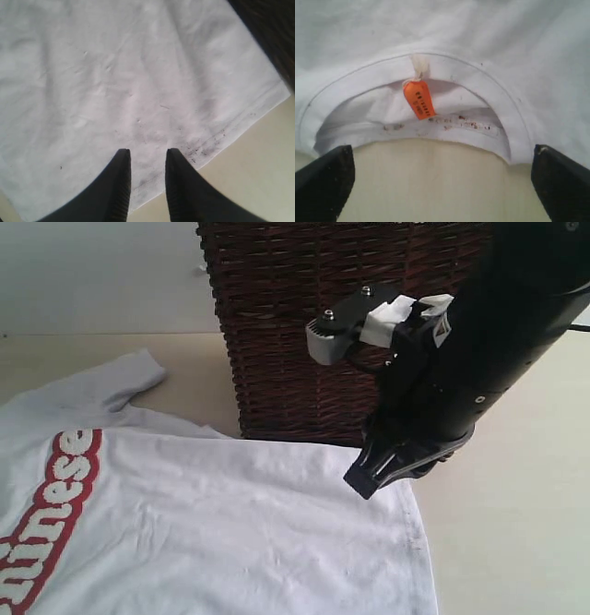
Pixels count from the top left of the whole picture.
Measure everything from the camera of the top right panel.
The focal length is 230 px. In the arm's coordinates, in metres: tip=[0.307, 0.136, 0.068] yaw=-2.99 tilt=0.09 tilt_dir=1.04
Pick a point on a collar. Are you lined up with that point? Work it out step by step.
Collar: pixel (434, 69)
Spot straight below the gripper: (449, 95)
Gap right in the picture: about -0.014 m
Gap up in the picture: about 0.023 m
Picture right, in the arm's axes = (cos(yaw), sin(yaw)) = (cos(-2.99), sin(-2.99)) = (-0.989, -0.151)
Picture up, in the arm's axes = (-sin(yaw), cos(yaw)) = (0.151, -0.989)
Move = gap right * picture right + gap up * picture up = -0.014 * (-0.989, -0.151) + 0.023 * (0.151, -0.989) = (0.017, -0.021) m
New position = tip + move = (0.307, 0.136) + (0.017, -0.021) = (0.324, 0.115) m
Length of the move = sqrt(0.017^2 + (-0.021)^2) = 0.027 m
Lined up (within 0.02 m)? 0.027 >= 0.02, so no
